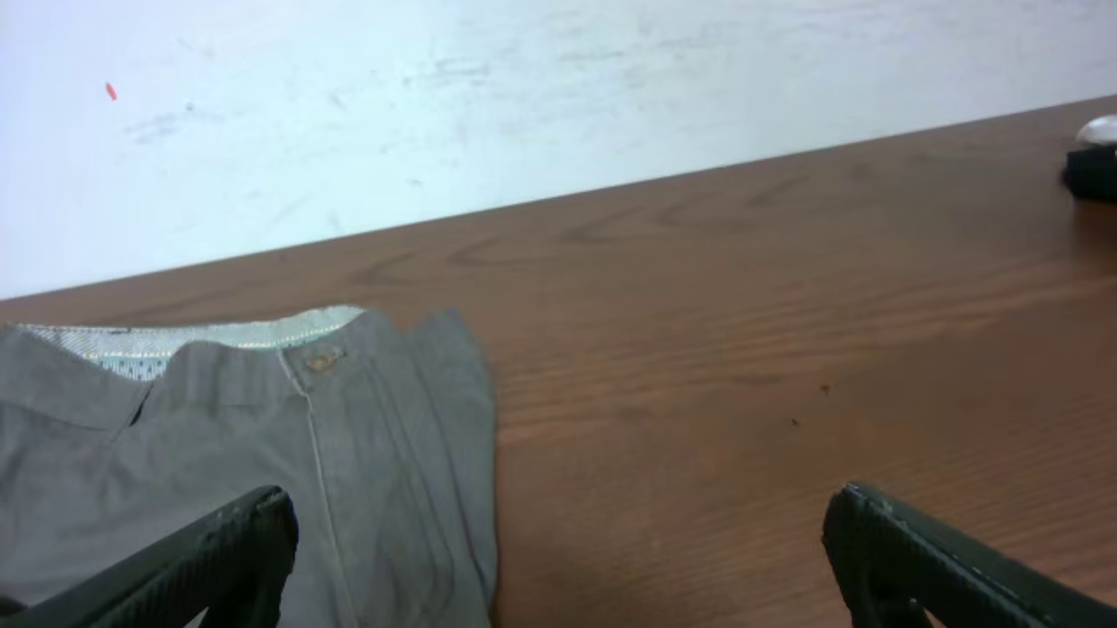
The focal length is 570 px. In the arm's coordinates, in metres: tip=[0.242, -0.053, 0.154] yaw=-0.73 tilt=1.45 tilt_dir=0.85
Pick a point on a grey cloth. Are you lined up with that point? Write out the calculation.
Grey cloth: pixel (320, 403)
Going straight down, the gripper lands: below the image
Offset right in the image ≈ -0.136 m
Offset up in the image ≈ 0.163 m
Image right, in the arm's axes = (cos(yaw), sin(yaw)) = (cos(-0.73), sin(-0.73)) = (0.745, -0.667)
Image up, in the arm's axes = (-sin(yaw), cos(yaw)) = (0.667, 0.745)
Move = offset right × image right + offset up × image up = -0.136 × (0.745, -0.667) + 0.163 × (0.667, 0.745) = (0.007, 0.212) m
New position = tip + move = (0.242, -0.053) + (0.007, 0.212) = (0.249, 0.159) m
Distance to move = √(0.007² + 0.212²) = 0.212 m
Lined up (within 0.02 m)? 0.212 ≥ 0.02, so no
